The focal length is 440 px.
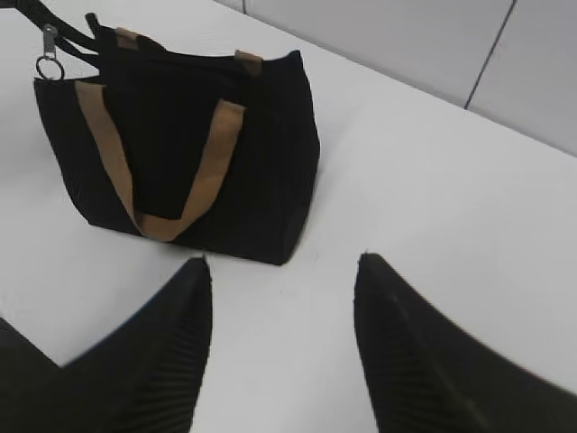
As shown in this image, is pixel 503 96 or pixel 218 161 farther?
pixel 503 96

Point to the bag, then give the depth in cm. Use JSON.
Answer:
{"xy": [179, 136], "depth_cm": 40.5}

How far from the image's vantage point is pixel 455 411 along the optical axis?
6.0 cm

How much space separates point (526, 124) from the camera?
23.85 inches

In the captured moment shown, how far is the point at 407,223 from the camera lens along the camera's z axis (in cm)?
52.8

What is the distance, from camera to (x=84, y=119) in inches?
16.09

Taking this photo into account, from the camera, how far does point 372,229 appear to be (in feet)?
1.718

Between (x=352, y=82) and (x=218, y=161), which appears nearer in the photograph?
(x=218, y=161)

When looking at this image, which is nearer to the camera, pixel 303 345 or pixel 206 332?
pixel 206 332

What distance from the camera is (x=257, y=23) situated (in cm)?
73.5

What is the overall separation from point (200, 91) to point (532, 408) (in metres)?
0.361

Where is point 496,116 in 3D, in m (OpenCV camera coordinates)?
(0.288, -0.117, 0.625)

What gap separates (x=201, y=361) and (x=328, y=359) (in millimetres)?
362

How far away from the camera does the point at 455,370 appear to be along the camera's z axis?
7.0 cm

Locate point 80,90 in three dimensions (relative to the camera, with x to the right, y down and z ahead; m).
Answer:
(-0.182, -0.095, 0.386)

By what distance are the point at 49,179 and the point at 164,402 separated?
0.570 meters

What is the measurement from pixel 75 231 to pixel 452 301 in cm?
43.5

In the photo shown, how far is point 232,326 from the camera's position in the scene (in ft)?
1.515
